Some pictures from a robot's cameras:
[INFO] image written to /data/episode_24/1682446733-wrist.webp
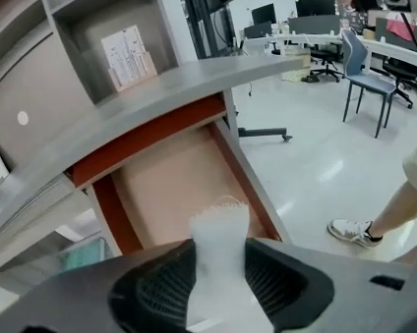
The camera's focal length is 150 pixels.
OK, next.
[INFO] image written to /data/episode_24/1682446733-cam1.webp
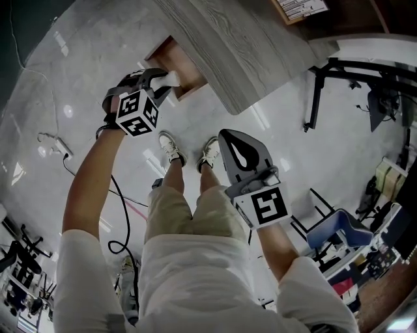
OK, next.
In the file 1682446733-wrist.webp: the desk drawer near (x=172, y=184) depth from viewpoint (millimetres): 220
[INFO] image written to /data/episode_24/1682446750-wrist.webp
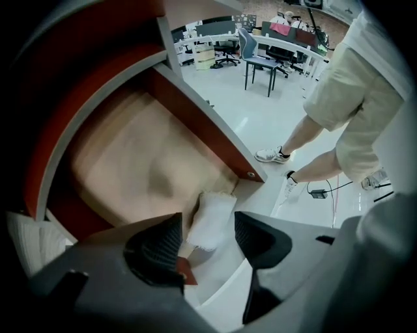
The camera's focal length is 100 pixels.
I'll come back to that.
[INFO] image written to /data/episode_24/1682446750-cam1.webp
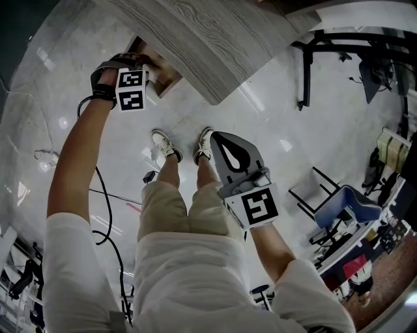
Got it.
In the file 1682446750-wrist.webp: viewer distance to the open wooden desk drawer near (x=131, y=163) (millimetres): 105
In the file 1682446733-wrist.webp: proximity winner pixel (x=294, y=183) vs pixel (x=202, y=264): pixel (x=202, y=264)
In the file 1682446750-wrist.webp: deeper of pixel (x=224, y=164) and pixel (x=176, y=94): pixel (x=224, y=164)
